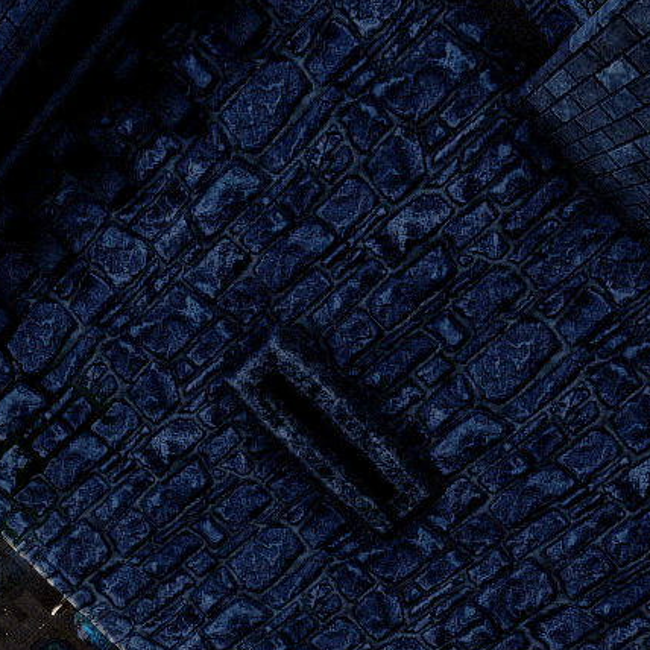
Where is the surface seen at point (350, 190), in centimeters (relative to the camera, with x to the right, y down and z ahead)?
(23, -133, 490)

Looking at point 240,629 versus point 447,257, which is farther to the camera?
point 240,629

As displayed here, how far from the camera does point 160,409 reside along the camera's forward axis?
5.33m

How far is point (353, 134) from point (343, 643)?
5.65 m

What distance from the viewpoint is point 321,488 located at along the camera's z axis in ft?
17.4

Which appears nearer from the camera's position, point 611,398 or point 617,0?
point 617,0

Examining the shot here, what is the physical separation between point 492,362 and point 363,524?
225 centimetres

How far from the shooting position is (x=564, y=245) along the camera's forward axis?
4884 mm

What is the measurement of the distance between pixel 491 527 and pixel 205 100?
17.6ft

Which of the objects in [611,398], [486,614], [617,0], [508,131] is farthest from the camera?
[486,614]

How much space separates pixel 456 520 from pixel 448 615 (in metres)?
1.18

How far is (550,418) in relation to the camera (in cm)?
513

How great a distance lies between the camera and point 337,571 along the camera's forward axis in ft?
18.0

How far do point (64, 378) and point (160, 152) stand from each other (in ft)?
8.94

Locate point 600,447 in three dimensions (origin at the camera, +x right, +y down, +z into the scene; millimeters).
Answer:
(2812, 1264, 5142)

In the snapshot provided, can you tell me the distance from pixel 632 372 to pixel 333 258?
319cm

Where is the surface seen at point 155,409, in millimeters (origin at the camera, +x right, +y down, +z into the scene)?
(-1914, 951, 5327)

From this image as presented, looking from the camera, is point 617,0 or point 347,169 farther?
point 347,169

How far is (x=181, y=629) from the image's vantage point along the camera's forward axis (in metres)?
5.71

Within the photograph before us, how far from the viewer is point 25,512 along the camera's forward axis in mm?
5596

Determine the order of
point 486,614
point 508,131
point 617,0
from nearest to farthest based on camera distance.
point 617,0 < point 508,131 < point 486,614

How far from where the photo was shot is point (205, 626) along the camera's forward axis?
18.6 ft

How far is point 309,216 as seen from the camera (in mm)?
4955
